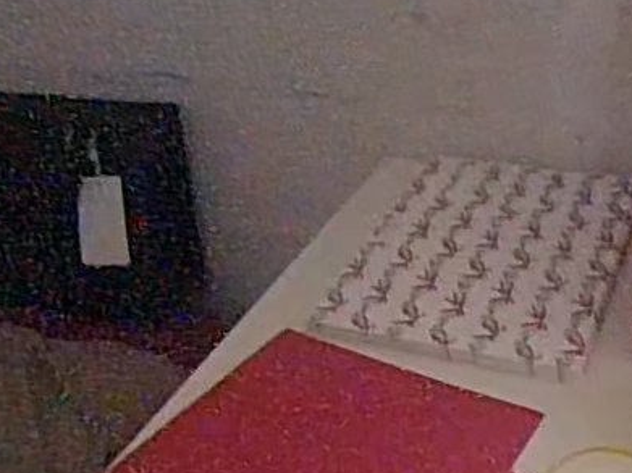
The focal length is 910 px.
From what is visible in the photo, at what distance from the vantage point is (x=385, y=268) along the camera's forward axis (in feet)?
2.04

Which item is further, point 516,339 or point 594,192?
point 594,192

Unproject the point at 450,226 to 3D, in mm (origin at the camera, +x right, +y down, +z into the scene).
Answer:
(100, -7, 667)

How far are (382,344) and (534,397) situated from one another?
9.8 cm

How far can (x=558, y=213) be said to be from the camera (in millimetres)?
678

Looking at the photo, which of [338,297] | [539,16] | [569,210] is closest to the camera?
[338,297]

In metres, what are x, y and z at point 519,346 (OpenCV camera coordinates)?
(0.122, 0.066, 0.538)

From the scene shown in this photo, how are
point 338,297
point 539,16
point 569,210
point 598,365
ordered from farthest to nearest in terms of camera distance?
point 539,16 > point 569,210 > point 338,297 > point 598,365

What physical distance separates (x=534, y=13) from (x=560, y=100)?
7.9 cm

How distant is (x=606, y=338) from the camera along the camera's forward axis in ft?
1.78

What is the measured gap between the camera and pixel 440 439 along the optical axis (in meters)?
0.50

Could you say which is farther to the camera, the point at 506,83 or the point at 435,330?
the point at 506,83

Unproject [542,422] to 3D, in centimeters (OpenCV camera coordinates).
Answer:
(12.2, 10.0, 48.2)

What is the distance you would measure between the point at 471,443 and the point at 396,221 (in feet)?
0.74

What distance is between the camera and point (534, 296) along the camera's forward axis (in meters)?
0.58

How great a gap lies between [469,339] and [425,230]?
136 mm

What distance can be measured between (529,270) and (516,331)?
0.07 m

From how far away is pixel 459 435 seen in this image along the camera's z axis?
1.630 feet

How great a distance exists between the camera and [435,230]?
66.3cm

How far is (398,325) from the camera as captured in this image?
1.852 ft

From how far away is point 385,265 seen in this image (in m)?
0.62

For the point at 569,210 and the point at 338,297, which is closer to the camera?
the point at 338,297

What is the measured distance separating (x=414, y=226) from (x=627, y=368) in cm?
20.4
